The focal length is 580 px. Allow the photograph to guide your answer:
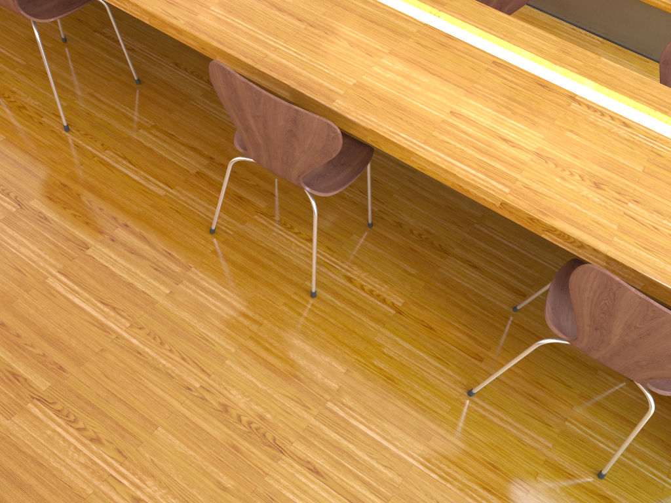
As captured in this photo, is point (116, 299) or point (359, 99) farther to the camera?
point (116, 299)

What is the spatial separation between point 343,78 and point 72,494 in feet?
4.11

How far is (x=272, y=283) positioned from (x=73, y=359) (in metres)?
0.61

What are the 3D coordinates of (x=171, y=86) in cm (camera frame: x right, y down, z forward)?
(-66, -67, 235)

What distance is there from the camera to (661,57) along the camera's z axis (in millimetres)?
2411

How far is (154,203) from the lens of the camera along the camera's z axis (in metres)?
1.99

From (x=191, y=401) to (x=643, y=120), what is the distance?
4.90 feet

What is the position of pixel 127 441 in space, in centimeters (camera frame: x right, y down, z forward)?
(-54, 50, 151)

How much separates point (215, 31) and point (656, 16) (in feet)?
9.55

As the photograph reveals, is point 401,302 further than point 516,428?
Yes

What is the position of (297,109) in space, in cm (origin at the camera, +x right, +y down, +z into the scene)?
(-9, -32, 132)

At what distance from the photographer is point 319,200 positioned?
209 centimetres

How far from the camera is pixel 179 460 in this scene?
4.93ft

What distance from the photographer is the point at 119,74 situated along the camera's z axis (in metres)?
2.35

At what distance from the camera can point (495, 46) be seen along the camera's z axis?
1776mm

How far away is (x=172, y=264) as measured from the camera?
1851mm

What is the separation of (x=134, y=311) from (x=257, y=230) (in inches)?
19.1

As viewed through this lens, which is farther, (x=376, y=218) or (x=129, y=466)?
(x=376, y=218)

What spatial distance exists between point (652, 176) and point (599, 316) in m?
0.47

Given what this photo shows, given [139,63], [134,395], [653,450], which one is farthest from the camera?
[139,63]

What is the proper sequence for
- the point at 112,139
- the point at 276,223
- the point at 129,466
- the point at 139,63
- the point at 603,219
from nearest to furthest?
the point at 603,219 → the point at 129,466 → the point at 276,223 → the point at 112,139 → the point at 139,63

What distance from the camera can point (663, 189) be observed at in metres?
1.46

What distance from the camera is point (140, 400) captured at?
5.19 ft
